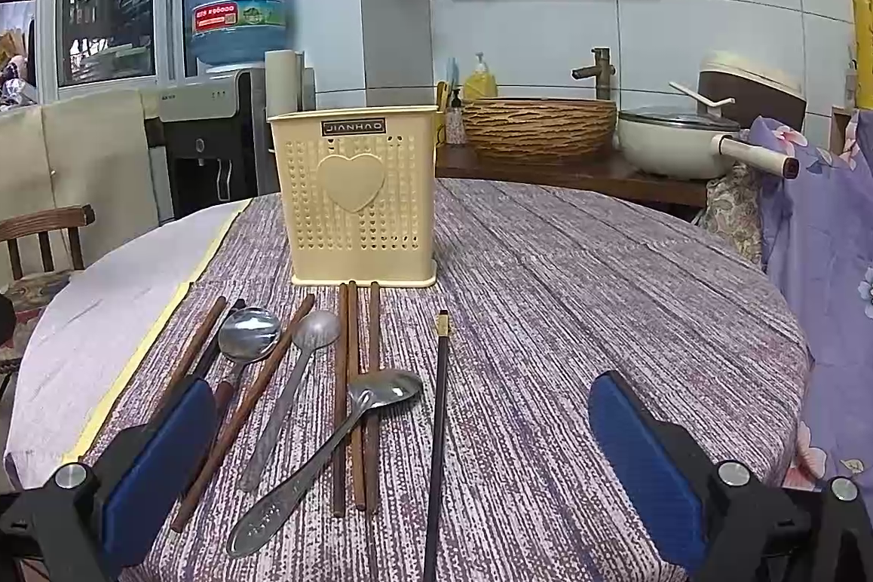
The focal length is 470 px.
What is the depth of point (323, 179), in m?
0.38
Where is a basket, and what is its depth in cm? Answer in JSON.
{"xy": [354, 173], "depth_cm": 37.8}
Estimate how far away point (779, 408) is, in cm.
19.8
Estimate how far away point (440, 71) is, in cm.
140.0
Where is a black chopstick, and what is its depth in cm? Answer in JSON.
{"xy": [442, 320], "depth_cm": 33.9}
